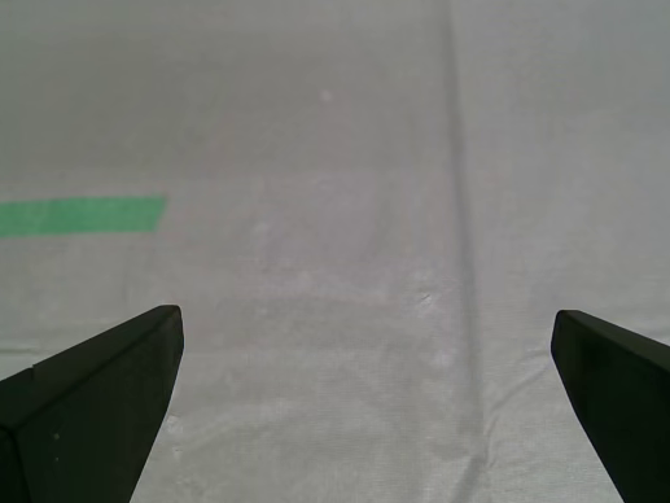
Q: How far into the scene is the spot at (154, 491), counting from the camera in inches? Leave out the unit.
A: 10.2
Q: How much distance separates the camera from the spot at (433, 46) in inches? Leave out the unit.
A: 11.2
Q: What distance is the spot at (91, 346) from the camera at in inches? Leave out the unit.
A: 3.2
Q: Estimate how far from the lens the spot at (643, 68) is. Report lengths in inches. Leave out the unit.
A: 11.5
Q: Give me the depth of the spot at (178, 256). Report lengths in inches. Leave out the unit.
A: 10.6
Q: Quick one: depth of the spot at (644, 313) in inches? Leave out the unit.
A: 11.2
